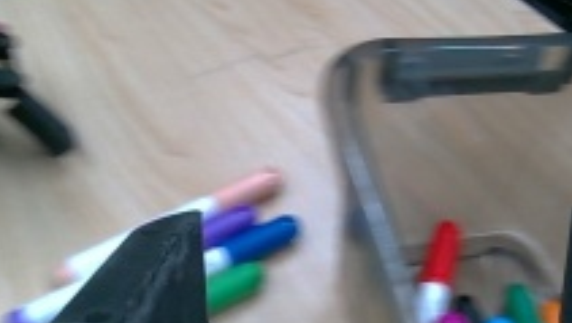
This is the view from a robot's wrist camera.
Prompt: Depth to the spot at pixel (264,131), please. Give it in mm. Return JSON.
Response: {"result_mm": 394}

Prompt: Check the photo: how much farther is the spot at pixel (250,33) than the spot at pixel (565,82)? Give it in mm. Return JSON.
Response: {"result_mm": 188}

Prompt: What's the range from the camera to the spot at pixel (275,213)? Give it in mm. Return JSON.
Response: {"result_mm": 348}

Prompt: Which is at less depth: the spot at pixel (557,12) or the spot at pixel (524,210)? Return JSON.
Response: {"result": "spot at pixel (524,210)"}

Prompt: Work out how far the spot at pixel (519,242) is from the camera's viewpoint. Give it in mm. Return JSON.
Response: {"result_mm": 339}

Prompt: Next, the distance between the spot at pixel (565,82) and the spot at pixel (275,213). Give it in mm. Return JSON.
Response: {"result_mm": 172}

